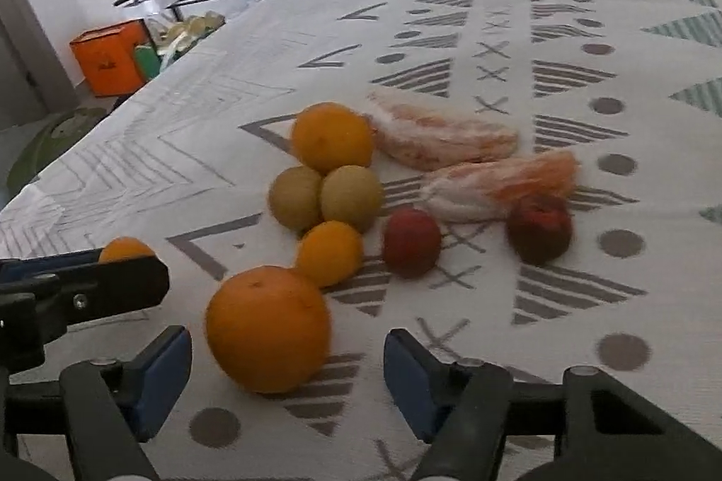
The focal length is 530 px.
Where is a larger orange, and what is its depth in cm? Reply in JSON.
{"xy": [268, 317], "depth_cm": 15.1}
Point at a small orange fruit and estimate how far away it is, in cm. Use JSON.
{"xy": [331, 138], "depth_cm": 22.3}
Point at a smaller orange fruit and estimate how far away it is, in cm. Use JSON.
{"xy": [331, 252], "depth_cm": 18.8}
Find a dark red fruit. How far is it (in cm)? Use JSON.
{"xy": [539, 224], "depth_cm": 16.6}
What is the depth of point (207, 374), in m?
0.181
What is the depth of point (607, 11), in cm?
28.8
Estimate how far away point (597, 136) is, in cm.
21.0
